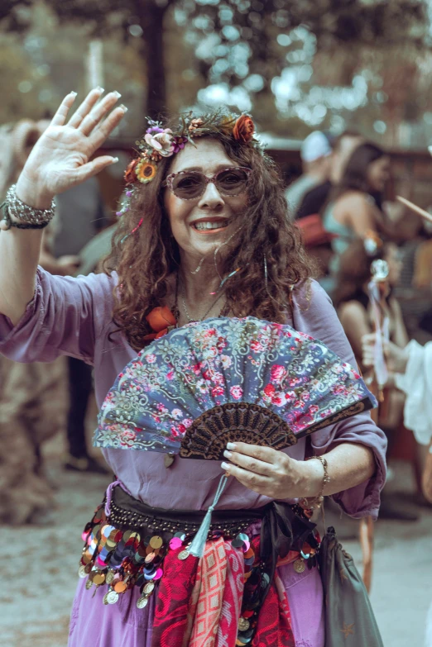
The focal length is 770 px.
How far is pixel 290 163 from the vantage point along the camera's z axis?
23.6 ft

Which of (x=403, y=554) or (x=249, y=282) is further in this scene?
(x=403, y=554)

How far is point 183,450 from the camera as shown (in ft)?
6.22

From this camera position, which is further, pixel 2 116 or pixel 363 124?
pixel 363 124

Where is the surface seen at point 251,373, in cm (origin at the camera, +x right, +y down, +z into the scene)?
(9, 12, 191)

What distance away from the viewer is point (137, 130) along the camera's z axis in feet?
28.3

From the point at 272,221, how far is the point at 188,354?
52 centimetres

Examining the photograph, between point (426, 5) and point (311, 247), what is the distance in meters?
2.59

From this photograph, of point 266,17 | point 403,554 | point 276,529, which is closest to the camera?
point 276,529

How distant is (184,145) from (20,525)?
414 cm

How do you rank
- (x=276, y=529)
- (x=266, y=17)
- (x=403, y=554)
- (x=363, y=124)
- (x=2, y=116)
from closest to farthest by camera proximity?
(x=276, y=529)
(x=403, y=554)
(x=266, y=17)
(x=2, y=116)
(x=363, y=124)

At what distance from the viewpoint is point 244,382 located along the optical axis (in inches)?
74.9

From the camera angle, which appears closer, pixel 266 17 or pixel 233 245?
pixel 233 245

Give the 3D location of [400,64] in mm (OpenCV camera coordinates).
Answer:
(3138, -4409, 13148)

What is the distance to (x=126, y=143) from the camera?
679 centimetres

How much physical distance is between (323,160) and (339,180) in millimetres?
441

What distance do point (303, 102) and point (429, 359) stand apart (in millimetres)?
15115

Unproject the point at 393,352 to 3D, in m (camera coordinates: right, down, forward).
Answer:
(0.91, 0.15, 3.96)

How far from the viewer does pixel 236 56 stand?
21.9 feet

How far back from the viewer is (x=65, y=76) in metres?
28.7

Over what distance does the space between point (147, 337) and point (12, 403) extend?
3761 millimetres

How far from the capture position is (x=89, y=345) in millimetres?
2207

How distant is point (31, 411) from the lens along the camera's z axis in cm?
570
